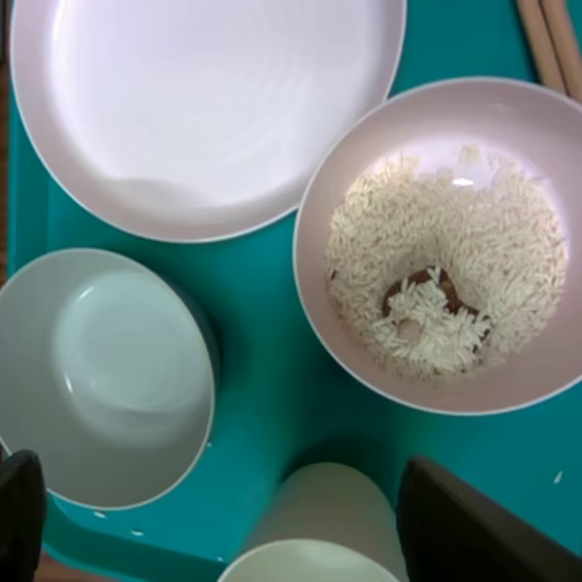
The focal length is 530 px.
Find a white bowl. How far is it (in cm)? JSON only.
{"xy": [505, 113], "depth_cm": 19.4}
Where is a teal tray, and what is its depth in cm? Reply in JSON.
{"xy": [296, 413], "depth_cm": 25.9}
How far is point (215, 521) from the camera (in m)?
0.277
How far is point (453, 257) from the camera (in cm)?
22.1
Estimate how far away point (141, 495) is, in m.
0.238
